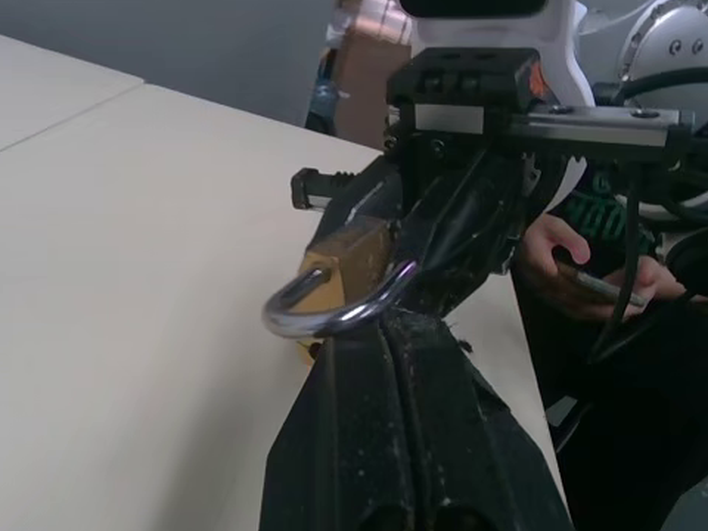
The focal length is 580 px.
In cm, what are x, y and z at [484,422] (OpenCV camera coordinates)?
(1.5, 1.8, 6.7)

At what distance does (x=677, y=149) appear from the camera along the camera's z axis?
5.33 inches

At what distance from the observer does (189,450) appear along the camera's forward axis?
0.734 feet

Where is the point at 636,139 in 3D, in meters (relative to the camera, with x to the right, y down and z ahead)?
(0.066, -0.029, 0.138)

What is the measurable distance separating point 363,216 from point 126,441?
0.148 meters

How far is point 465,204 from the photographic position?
0.134m

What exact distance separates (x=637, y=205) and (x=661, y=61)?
0.077m

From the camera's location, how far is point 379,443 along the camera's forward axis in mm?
62

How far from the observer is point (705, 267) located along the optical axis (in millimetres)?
319

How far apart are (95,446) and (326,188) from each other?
0.130 meters

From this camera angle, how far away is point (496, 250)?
15.0 centimetres

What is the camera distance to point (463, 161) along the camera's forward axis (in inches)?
5.73

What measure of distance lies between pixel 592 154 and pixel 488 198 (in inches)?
1.07

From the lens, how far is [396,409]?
0.220 feet

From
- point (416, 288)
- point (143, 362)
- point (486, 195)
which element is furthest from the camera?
point (143, 362)

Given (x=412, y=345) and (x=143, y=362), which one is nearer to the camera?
(x=412, y=345)

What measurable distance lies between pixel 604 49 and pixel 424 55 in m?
0.113

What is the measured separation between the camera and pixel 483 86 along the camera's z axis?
0.462ft

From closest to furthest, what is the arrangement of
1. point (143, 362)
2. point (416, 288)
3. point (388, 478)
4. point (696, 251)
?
point (388, 478) < point (416, 288) < point (143, 362) < point (696, 251)

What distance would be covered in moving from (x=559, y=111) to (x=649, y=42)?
110 millimetres

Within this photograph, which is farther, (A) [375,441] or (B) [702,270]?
(B) [702,270]

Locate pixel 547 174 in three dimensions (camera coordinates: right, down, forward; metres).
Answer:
(0.057, -0.027, 0.173)

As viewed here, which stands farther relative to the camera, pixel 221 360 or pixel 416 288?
pixel 221 360
